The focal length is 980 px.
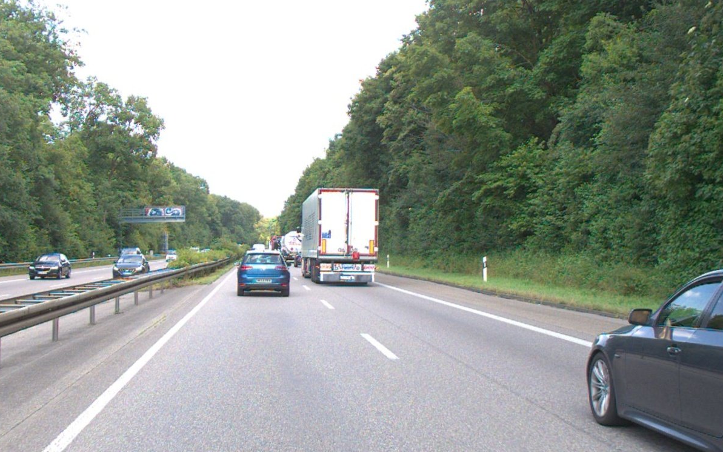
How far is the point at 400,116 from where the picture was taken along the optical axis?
261ft

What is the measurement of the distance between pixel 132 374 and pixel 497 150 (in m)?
37.8

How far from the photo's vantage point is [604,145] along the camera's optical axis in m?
35.5

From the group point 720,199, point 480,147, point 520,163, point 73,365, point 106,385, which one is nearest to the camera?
point 106,385

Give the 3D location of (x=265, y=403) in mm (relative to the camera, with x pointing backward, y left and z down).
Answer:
(-9627, 948, 1681)

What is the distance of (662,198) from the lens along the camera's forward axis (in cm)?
2926

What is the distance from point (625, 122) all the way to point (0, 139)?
48335 millimetres

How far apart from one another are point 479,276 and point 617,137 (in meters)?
13.3

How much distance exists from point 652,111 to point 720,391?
25.9 meters

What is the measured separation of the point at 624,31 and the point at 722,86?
1385cm

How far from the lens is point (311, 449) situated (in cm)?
748

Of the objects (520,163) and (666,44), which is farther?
(520,163)

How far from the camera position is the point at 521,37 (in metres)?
51.3

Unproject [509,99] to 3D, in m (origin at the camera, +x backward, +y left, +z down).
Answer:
(-46.67, -6.91, -5.62)

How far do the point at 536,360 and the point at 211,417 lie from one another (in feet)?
20.4

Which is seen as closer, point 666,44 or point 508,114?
point 666,44

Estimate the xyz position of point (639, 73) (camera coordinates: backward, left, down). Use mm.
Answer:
(-30975, -8506, -4477)

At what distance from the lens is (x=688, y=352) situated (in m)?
7.49

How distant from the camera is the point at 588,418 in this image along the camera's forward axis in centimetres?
925

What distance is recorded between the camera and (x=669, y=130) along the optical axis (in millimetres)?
25914

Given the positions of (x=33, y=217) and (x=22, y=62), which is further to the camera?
(x=22, y=62)

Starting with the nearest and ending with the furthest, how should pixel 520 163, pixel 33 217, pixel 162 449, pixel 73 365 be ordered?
pixel 162 449 → pixel 73 365 → pixel 520 163 → pixel 33 217

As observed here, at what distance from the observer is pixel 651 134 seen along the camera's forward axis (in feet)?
88.8
